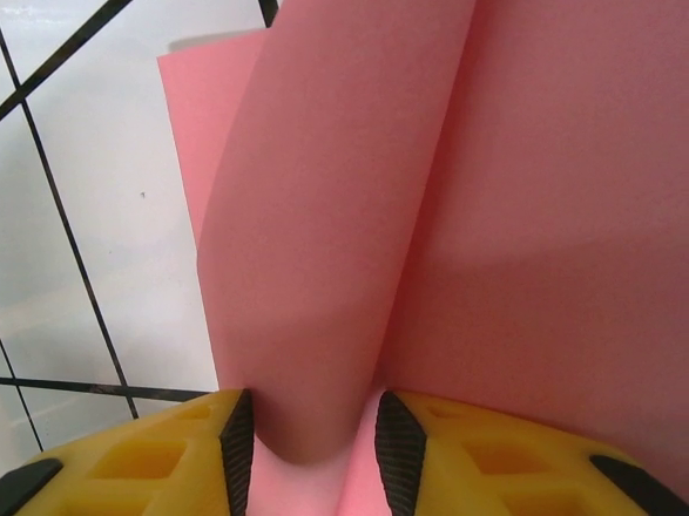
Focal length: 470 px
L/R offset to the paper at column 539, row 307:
right 3.2 centimeters
